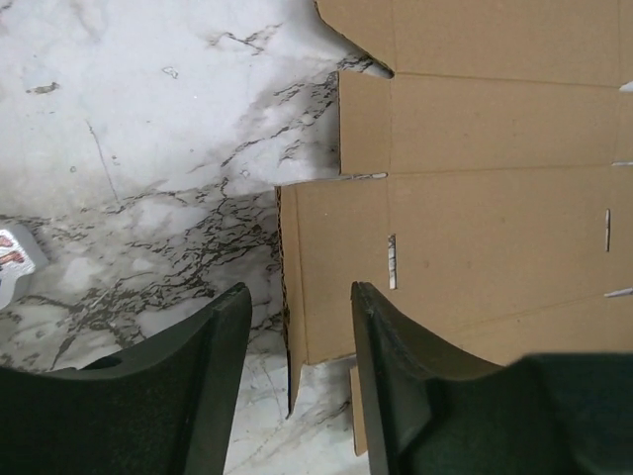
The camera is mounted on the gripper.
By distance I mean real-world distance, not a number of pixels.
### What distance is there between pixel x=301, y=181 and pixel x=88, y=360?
Roughly 4.7 in.

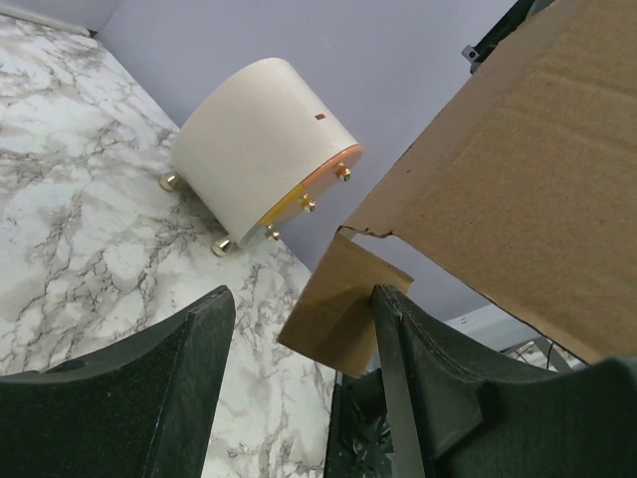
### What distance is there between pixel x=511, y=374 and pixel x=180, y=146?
Roughly 21.5 in.

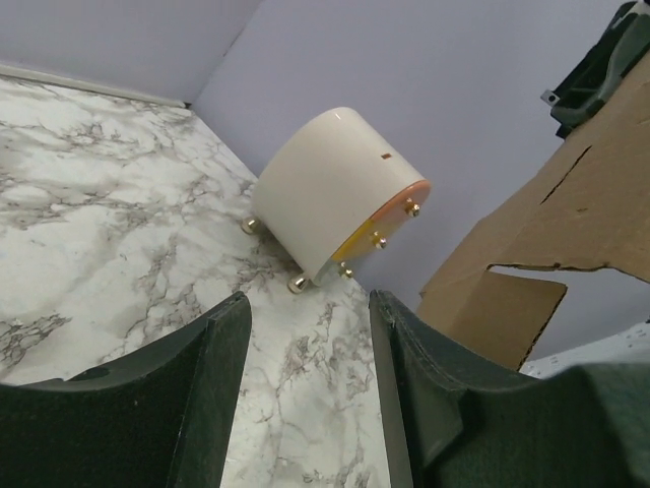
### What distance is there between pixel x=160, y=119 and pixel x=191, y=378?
Roughly 29.0 in.

